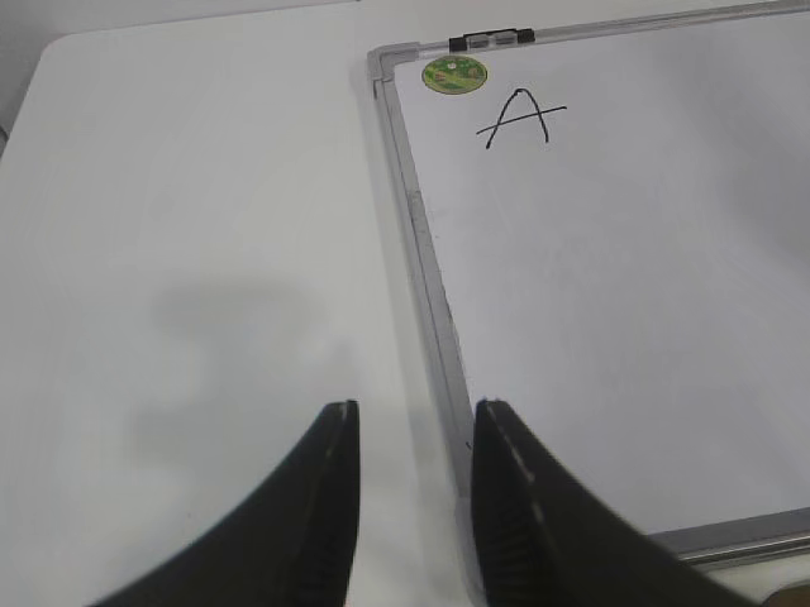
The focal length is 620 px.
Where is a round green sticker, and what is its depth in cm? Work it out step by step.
Position in the image: (453, 75)
Edge pixels: (423, 75), (486, 75)
Size in the image = 486 - 423 = 63 px
Actual size ≈ 5.4 cm
Depth = focal length · actual size / size in the image = 620 · 5.4 / 63 = 53.1 cm
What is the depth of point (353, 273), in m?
0.41
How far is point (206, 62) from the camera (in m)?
0.57
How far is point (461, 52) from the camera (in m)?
0.55
